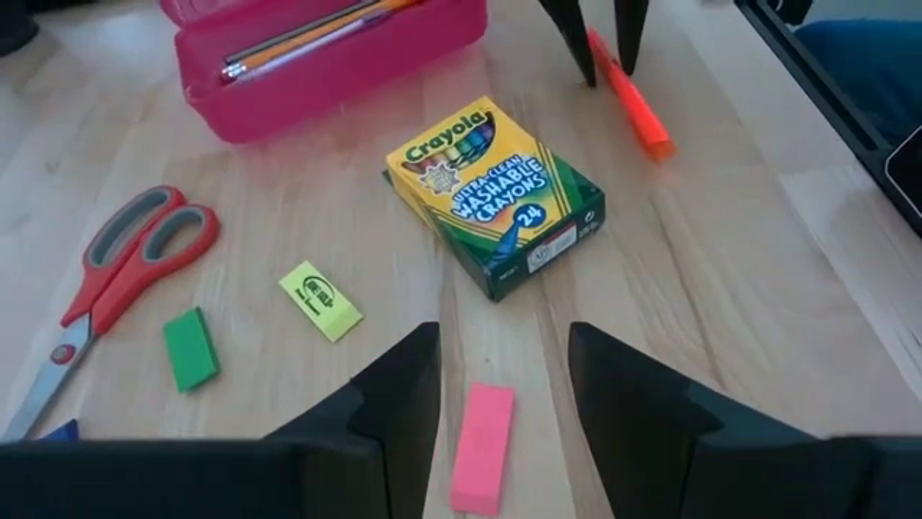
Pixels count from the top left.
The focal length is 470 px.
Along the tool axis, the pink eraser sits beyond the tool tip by 0.054 m.
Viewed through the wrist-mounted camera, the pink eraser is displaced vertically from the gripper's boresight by 0.083 m down.
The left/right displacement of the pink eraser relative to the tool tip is 0.005 m left.
